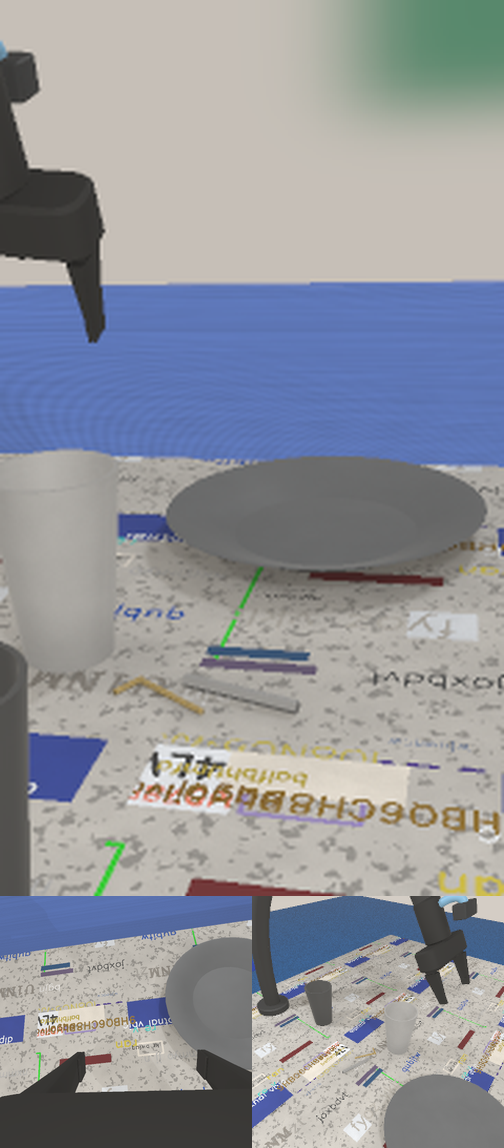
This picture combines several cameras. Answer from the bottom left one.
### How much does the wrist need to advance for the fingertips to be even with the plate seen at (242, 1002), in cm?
19.0cm

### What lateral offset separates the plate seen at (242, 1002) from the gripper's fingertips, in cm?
Right: 18.8cm

